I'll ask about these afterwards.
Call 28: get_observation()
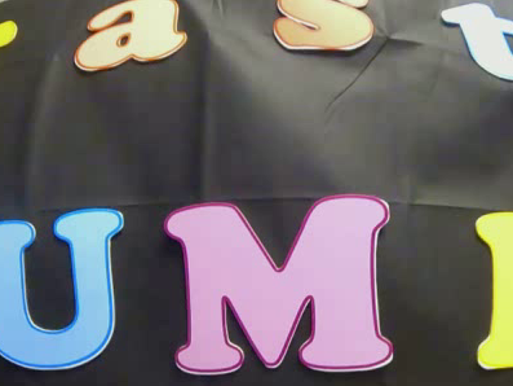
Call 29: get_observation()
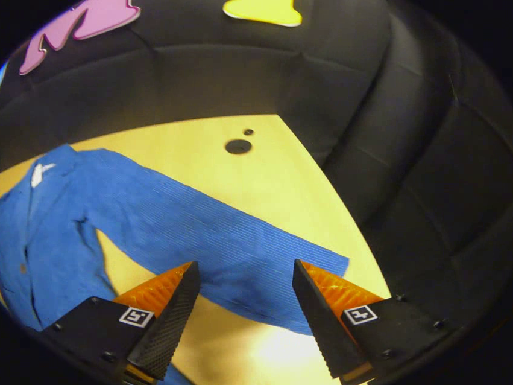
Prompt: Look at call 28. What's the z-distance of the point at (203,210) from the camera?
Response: approx. 67.4 cm

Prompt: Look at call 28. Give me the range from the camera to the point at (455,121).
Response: approx. 72.9 cm

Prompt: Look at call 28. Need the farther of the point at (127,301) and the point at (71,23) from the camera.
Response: the point at (71,23)

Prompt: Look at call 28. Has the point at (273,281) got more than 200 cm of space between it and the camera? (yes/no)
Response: no

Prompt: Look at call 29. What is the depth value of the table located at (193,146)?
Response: approx. 36.2 cm

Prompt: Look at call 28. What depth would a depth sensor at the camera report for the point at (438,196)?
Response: approx. 67.7 cm

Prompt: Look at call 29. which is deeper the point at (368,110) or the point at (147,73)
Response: the point at (368,110)

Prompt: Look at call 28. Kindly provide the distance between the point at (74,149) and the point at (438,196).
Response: approx. 66.3 cm

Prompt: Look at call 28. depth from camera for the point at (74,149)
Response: approx. 73.2 cm

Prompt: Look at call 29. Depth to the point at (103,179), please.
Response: approx. 26.8 cm

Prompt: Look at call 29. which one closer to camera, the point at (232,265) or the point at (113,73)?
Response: the point at (232,265)

